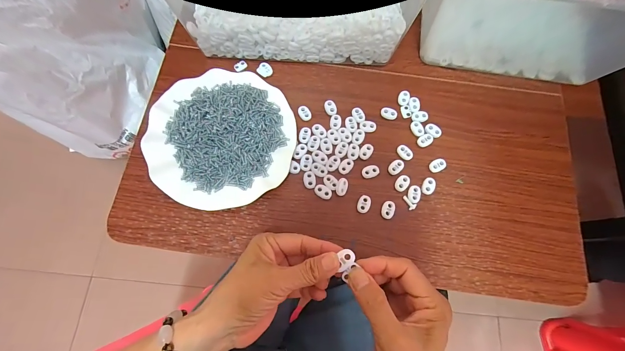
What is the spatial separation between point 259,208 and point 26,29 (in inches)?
25.75

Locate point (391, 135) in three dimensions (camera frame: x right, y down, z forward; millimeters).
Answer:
(109, -55, 374)

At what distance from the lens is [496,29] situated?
410mm

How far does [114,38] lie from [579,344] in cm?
142.3

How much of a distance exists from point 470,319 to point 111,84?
115.4 centimetres

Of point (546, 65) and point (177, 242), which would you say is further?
point (546, 65)

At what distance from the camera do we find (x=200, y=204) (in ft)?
1.056

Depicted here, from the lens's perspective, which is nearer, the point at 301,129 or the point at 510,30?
the point at 301,129

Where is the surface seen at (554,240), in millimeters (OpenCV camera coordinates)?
(302, 81, 340)

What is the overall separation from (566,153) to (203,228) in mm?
493

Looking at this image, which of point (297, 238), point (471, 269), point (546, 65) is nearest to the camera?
point (297, 238)

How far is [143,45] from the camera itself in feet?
2.493

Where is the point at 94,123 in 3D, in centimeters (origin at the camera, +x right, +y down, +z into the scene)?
(-53.2, -12.7, 66.4)

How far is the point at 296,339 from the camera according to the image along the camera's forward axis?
1.415ft

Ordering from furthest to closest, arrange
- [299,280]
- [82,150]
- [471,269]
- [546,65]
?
[82,150] → [546,65] → [471,269] → [299,280]

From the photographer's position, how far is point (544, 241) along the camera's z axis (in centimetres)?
34.0

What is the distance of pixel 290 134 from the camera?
1.152 ft

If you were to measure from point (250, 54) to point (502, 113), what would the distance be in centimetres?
37.0

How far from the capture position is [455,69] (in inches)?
15.74

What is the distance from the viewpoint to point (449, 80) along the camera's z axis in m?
0.398

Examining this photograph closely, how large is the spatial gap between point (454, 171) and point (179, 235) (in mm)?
360

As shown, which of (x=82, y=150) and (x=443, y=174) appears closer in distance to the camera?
(x=443, y=174)

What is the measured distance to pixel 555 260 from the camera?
333mm
